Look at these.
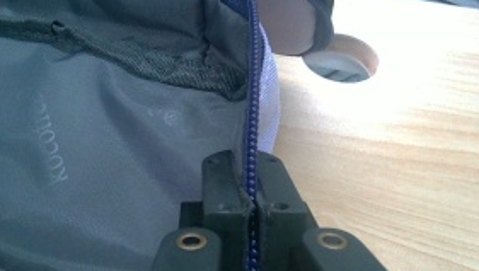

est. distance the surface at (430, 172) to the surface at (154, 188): 6.1 inches
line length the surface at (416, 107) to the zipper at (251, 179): 6.9 inches
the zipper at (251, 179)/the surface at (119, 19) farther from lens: the surface at (119, 19)
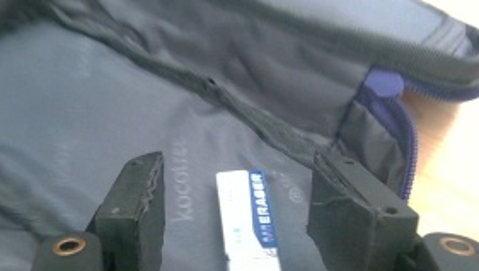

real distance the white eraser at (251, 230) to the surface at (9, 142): 4.3 inches
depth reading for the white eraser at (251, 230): 5.0 inches
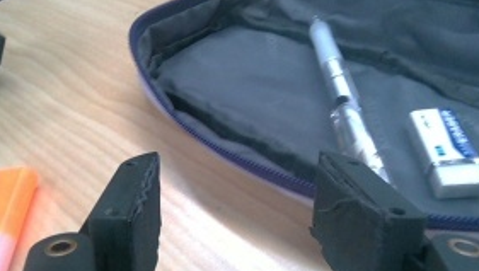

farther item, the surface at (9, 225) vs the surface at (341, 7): the surface at (341, 7)
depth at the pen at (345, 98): 7.2 inches
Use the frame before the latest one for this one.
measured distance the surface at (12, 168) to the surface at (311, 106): 4.9 inches
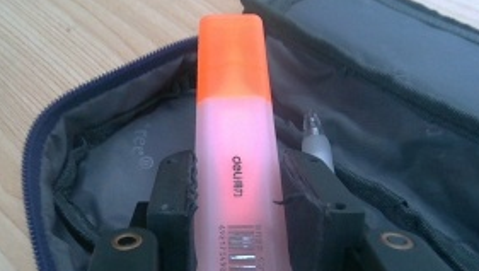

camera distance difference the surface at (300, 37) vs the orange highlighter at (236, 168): 3.0 inches
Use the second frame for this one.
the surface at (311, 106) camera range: 6.3 inches
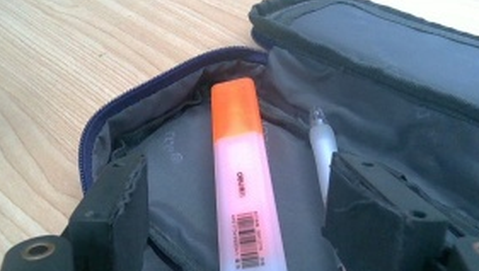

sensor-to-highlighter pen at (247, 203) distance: 5.9 inches
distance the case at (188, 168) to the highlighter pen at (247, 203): 1.9 inches
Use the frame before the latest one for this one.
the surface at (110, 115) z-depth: 6.4 inches
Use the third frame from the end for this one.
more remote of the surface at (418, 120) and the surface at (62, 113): the surface at (62, 113)
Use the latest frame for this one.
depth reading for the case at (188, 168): 7.3 inches
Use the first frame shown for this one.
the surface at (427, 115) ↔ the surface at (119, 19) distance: 6.9 inches
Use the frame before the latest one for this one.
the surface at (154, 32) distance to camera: 9.0 inches
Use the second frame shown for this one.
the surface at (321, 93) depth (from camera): 6.1 inches
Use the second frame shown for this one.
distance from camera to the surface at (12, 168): 5.6 inches
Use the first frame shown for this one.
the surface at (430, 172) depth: 7.7 inches
